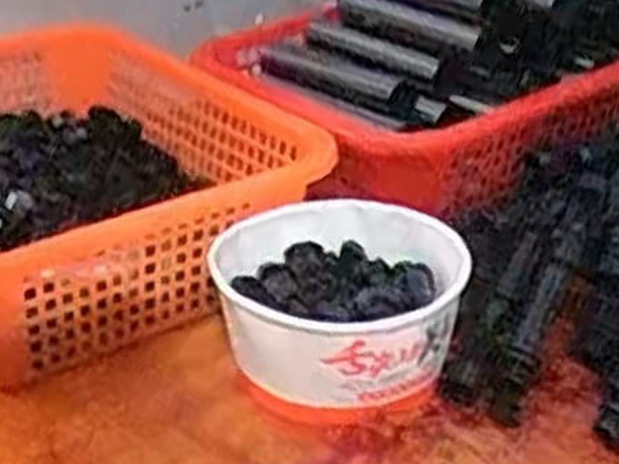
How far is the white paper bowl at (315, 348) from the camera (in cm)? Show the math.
Opposite edges: (206, 264), (473, 264)
Physical size ≈ 13.9 cm
Size in pixels = 473 − 206 = 267 px
Focal length ≈ 1090 px
Depth = focal length × physical size ÷ size in pixels = 1090 × 13.9 ÷ 267 = 56.7 cm
